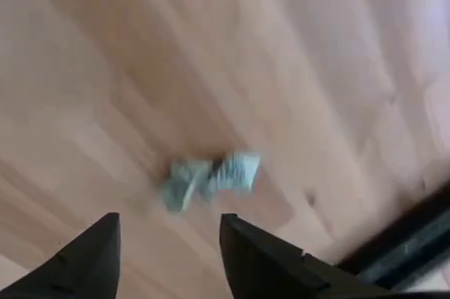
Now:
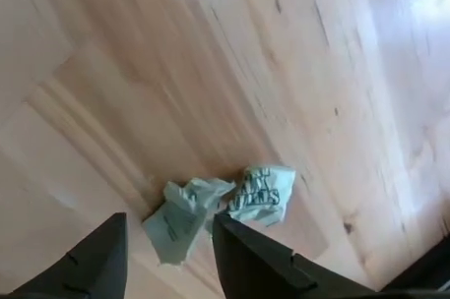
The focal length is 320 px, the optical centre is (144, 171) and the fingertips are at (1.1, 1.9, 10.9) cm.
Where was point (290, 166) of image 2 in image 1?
[257, 153]
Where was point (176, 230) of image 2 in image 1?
[177, 191]
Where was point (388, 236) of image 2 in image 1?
[347, 209]
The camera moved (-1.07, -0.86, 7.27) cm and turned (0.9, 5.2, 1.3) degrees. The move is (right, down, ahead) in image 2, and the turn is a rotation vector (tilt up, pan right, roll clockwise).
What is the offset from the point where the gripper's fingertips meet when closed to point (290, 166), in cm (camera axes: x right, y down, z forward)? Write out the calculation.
Match in image 1: (257, 153)
Lens distortion: small
With the camera's turn undone = (257, 153) rotated by (-0.9, -5.2, -1.3) degrees = (225, 156)
Disparity in x = 225 − 290 = -65 px
Pixels from centre = 225 − 144 = 81 px
Depth = (focal length × move right − pixels from centre × move ahead) ÷ disparity = (320 × (-1.07) − 81 × 7.27) ÷ (-65) = (-342.4 − 588.87) ÷ (-65) = -931.27 ÷ (-65) = 14.3 cm
Right of the camera = (x − centre x) × depth ÷ focal length = (290 − 144) × 14.3 ÷ 320 = 6.5 cm
Down from the camera = (y − centre y) × depth ÷ focal length = (166 − 171) × 14.3 ÷ 320 = -0.2 cm
From the fingertips = (right, down, depth) − fingertips = (6.5, -0.2, 14.3) − (1.1, 1.9, 10.9) = (5.4, -2.1, 3.4) cm
Would the fingertips close on that exact spot? no
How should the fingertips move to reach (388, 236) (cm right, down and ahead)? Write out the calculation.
Match in image 1: (347, 209)
Lens distortion: small
With the camera's turn undone = (347, 209) rotated by (-0.9, -5.2, -1.3) degrees = (310, 208)
Disparity in x = 310 − 388 = -78 px
Pixels from centre = 310 − 144 = 166 px
Depth = (focal length × move right − pixels from centre × move ahead) ÷ disparity = (320 × (-1.07) − 166 × 7.27) ÷ (-78) = (-342.4 − 1206.82) ÷ (-78) = -1549.22 ÷ (-78) = 19.9 cm
Right of the camera = (x − centre x) × depth ÷ focal length = (388 − 144) × 19.9 ÷ 320 = 15.2 cm
Down from the camera = (y − centre y) × depth ÷ focal length = (236 − 171) × 19.9 ÷ 320 = 4.0 cm
From the fingertips = (right, down, depth) − fingertips = (15.2, 4.0, 19.9) − (1.1, 1.9, 10.9) = (14.1, 2.1, 9.0) cm
Would the fingertips close on that exact spot? no
